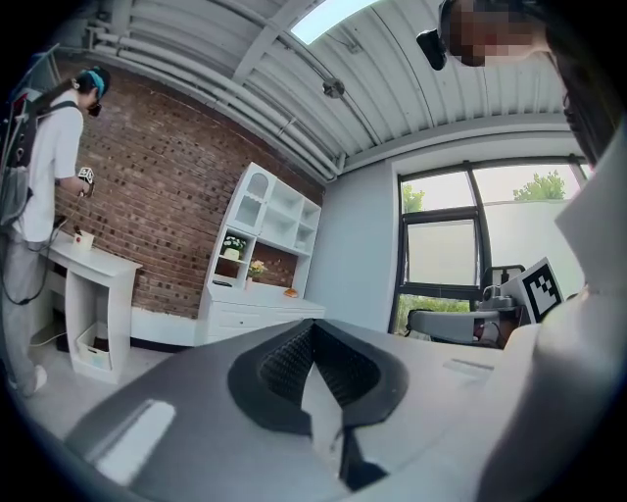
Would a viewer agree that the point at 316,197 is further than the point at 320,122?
Yes

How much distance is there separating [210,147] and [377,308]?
2.379m

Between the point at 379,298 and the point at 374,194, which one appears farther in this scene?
the point at 374,194

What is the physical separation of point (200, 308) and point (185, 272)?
350 mm

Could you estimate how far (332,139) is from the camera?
1874 mm

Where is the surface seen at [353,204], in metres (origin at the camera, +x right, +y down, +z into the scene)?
(0.539, -0.598, 1.953)

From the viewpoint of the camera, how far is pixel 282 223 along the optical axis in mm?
1712

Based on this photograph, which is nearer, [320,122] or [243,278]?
[243,278]

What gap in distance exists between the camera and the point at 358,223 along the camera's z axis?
5.941ft

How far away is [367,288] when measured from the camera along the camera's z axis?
1484mm

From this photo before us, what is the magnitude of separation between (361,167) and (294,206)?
124.7cm

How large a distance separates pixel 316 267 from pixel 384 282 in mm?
945

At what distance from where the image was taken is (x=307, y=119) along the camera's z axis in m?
1.587

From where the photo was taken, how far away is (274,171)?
1.752m

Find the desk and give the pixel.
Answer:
(121, 281)

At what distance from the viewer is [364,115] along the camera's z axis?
137.5 cm

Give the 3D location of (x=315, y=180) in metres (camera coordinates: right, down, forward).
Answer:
(0.033, -1.100, 2.305)

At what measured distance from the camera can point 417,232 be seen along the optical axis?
1545 mm
